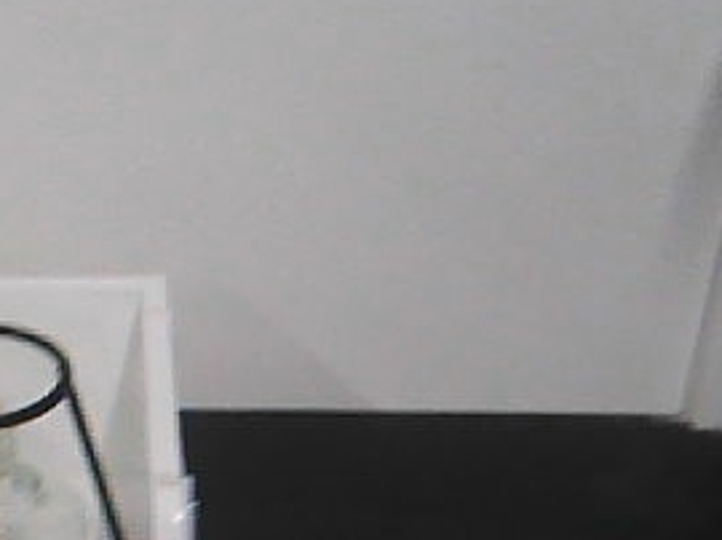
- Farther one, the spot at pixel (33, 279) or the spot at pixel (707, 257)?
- Of the two, the spot at pixel (33, 279) and the spot at pixel (707, 257), the farther is the spot at pixel (707, 257).
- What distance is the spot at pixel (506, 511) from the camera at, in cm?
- Measured from the camera, the spot at pixel (506, 511) is 66.6 cm away.
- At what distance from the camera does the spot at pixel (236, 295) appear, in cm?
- Measured from the camera, the spot at pixel (236, 295) is 70.0 cm away.
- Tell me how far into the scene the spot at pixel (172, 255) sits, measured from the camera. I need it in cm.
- The camera sees the spot at pixel (172, 255) at a depth of 68.5 cm.
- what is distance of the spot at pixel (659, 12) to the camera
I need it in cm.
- The distance between the lens and the spot at pixel (659, 12) is 67.0 cm.
